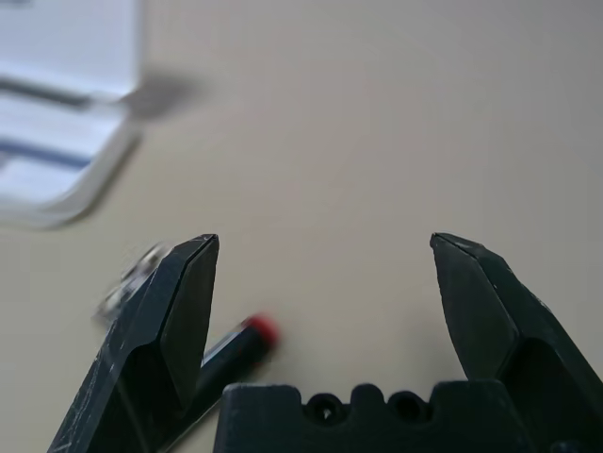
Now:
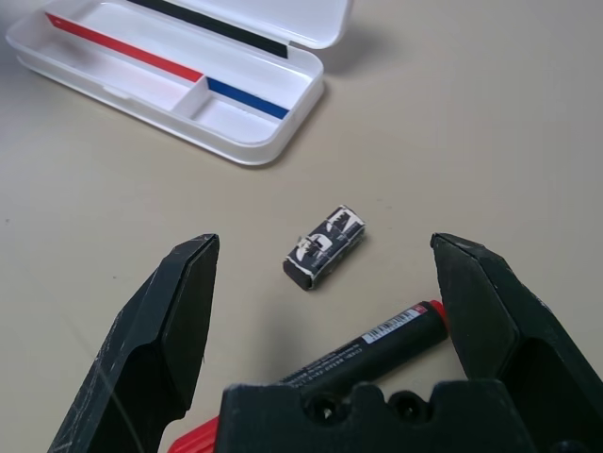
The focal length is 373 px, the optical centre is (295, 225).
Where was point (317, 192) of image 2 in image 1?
[133, 234]
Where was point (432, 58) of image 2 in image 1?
[237, 95]
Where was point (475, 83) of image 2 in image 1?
[277, 111]
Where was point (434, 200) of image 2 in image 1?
[251, 219]
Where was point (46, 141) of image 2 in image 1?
out of view
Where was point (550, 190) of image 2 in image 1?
[350, 191]
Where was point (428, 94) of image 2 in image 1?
[235, 126]
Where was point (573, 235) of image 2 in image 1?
[373, 225]
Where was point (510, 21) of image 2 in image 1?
[300, 58]
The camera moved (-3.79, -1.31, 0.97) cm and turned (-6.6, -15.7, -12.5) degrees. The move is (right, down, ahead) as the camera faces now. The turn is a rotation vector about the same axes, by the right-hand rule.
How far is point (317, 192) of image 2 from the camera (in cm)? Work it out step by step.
In image 1: (133, 234)
Lens distortion: small
Corrected for the turn = (133, 234) rotated by (6.6, 15.7, 12.5) degrees = (249, 170)
Disparity in x = 249 - 317 = -68 px
Pixels from centre = 249 - 295 = -46 px
Depth = (focal length * move right - pixels from centre * move ahead) / disparity = (373 * (-3.79) - (-46) * 0.97) / (-68) = (-1413.67 - (-44.62)) / (-68) = -1369.05 / (-68) = 20.1 cm
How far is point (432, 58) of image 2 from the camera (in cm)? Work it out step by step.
In image 1: (237, 95)
Lens distortion: small
Corrected for the turn = (237, 95) rotated by (6.6, 15.7, 12.5) degrees = (375, 45)
Disparity in x = 375 - 432 = -57 px
Pixels from centre = 375 - 295 = 80 px
Depth = (focal length * move right - pixels from centre * move ahead) / disparity = (373 * (-3.79) - 80 * 0.97) / (-57) = (-1413.67 - 77.6) / (-57) = -1491.27 / (-57) = 26.2 cm
